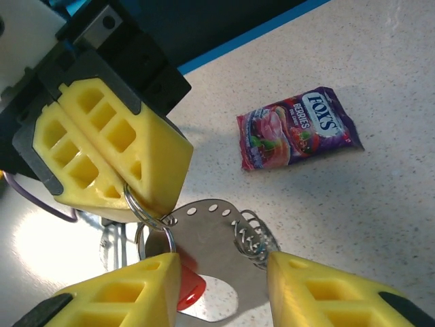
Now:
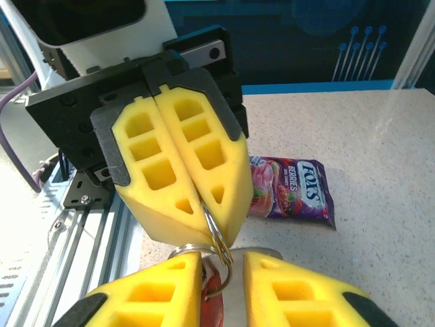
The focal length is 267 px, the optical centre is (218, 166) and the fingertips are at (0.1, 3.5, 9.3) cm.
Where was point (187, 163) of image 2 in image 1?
[103, 153]
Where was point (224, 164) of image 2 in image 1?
[135, 140]
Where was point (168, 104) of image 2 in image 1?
[71, 102]
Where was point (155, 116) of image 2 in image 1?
[63, 119]
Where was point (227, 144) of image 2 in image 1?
[132, 119]
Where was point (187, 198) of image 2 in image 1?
[112, 185]
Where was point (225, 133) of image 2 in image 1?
[127, 110]
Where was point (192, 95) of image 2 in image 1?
[89, 83]
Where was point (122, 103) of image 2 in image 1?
[34, 119]
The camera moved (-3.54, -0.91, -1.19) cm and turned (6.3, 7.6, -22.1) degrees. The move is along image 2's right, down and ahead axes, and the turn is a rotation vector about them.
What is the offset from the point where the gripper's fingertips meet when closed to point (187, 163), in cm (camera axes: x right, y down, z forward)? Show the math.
In image 1: (103, 153)
Lens distortion: small
Without the rotation = (103, 153) rotated by (-6.3, -7.6, 22.1) degrees = (69, 130)
Shift in x = 69 - 187 = -118 px
Pixels from centre = 69 - 218 = -149 px
Depth = (focal length * move right - pixels from centre * move ahead) / shift = (267 * (-3.54) - (-149) * (-1.19)) / (-118) = (-945.18 - 177.31) / (-118) = -1122.49 / (-118) = 9.5 cm
Right of the camera = (x - centre x) * depth / focal length = (187 - 218) * 9.5 / 267 = -1.1 cm
Down from the camera = (y - centre y) * depth / focal length = (163 - 166) * 9.5 / 267 = -0.1 cm
Offset = (right, down, depth) - fingertips = (-1.1, -0.1, 9.5) - (0.1, 3.5, 9.3) = (-1.2, -3.6, 0.2) cm
Between the fingers? no
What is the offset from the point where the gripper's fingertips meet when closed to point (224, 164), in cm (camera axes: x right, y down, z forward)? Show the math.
In image 1: (135, 140)
Lens distortion: small
Without the rotation = (135, 140) rotated by (-6.3, -7.6, 22.1) degrees = (107, 131)
Shift in x = 107 - 224 = -117 px
Pixels from centre = 107 - 218 = -111 px
Depth = (focal length * move right - pixels from centre * move ahead) / shift = (267 * (-3.54) - (-111) * (-1.19)) / (-117) = (-945.18 - 132.09) / (-117) = -1077.27 / (-117) = 9.2 cm
Right of the camera = (x - centre x) * depth / focal length = (224 - 218) * 9.2 / 267 = 0.2 cm
Down from the camera = (y - centre y) * depth / focal length = (164 - 166) * 9.2 / 267 = -0.1 cm
Offset = (right, down, depth) - fingertips = (0.2, -0.1, 9.2) - (0.1, 3.5, 9.3) = (0.1, -3.6, -0.1) cm
Between the fingers? no
